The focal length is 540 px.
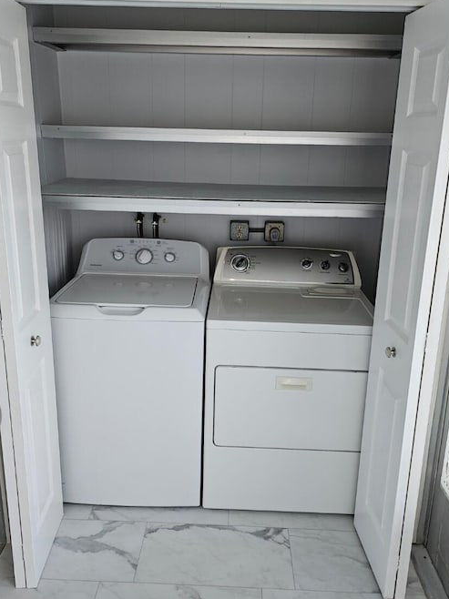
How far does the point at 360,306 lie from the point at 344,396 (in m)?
0.36

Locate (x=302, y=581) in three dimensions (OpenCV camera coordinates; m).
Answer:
(0.28, 0.99, 1.96)

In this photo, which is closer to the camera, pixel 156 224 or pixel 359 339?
pixel 359 339

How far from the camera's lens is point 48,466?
2.01 meters

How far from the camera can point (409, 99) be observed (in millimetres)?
1593

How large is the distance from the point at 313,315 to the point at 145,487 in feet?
3.19

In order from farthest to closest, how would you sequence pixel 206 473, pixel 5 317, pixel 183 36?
1. pixel 206 473
2. pixel 183 36
3. pixel 5 317

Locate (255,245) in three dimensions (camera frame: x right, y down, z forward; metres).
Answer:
(0.14, -0.25, 2.51)

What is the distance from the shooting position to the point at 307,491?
86.7 inches

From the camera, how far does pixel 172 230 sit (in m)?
2.50

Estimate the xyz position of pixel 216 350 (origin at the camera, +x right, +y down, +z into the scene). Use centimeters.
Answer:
(-3, 19, 202)

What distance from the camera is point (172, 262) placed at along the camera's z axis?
2409mm

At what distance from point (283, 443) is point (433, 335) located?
827 millimetres

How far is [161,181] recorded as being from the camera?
7.99 ft

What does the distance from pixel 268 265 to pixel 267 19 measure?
103 cm

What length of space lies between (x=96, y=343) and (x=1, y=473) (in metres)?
0.57

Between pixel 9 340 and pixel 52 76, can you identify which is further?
pixel 52 76

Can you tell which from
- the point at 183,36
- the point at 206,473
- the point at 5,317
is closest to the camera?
the point at 5,317

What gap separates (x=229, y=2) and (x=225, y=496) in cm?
179

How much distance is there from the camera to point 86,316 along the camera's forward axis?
2.00 meters

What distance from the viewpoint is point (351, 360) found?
2019 mm

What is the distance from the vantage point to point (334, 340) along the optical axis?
6.55ft

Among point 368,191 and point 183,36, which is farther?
point 368,191
